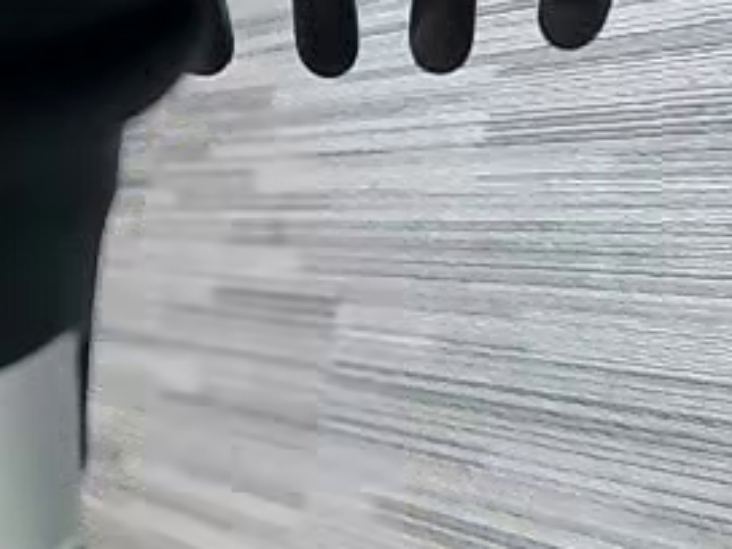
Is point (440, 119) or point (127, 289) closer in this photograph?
point (440, 119)

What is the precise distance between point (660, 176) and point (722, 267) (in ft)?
0.281

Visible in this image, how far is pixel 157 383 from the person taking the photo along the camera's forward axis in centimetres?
95.1

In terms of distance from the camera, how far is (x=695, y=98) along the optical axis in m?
0.675

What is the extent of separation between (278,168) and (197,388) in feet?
0.844

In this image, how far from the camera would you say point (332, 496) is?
79.0cm

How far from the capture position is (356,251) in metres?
0.831

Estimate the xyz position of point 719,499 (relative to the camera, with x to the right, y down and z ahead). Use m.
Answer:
(0.237, 0.151, 0.612)

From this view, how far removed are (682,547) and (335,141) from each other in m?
0.484

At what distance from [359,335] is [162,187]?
0.361 m

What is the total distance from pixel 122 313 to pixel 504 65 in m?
0.537

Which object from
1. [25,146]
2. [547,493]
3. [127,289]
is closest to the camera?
[25,146]

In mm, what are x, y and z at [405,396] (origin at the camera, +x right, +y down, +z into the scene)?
(33, 109, 769)

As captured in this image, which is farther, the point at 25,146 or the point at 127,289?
the point at 127,289

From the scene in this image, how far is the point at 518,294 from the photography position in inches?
28.67

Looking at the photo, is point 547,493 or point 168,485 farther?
point 168,485

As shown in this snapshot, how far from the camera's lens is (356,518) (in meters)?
0.772

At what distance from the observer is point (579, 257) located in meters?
0.705

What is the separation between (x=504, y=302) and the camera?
0.734 metres

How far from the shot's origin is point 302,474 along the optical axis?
0.815 meters

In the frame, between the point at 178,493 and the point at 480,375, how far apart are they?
0.370 metres

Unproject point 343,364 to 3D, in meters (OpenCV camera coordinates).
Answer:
(-0.024, 0.086, 0.813)

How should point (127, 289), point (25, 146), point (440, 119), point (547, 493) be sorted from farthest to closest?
point (127, 289)
point (440, 119)
point (547, 493)
point (25, 146)
